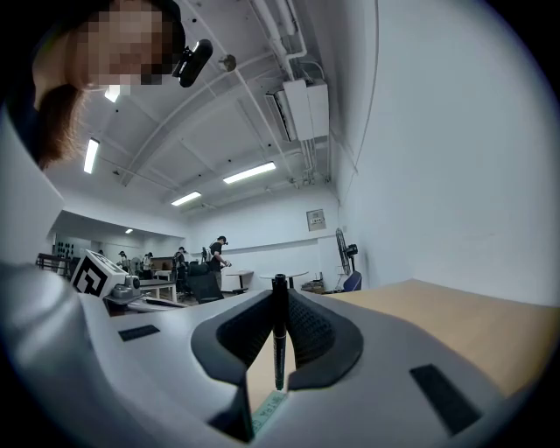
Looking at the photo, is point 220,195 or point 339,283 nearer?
point 339,283

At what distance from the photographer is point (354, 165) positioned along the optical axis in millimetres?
1610

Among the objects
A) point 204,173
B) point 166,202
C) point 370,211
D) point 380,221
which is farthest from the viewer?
point 166,202

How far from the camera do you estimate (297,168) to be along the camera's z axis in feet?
10.559

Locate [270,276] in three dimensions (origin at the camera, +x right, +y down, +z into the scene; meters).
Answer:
(-0.181, 0.959, 2.305)

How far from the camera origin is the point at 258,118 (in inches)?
78.16

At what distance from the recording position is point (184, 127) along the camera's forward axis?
5.878ft

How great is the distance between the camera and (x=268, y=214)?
3.824 meters

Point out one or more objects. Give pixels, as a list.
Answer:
- marker (278,337)

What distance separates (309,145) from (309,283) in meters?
3.041

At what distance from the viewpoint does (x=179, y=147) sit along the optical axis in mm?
2214

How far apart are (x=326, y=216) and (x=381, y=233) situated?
6.967 ft

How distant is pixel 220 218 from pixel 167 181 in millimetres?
2049

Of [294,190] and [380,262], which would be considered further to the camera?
[294,190]

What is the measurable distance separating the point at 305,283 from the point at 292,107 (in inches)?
137.70

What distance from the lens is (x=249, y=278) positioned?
3.685m

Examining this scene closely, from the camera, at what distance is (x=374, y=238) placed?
138.7 centimetres

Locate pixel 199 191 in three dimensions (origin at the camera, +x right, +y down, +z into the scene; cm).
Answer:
(-250.0, -102.3, 366.6)
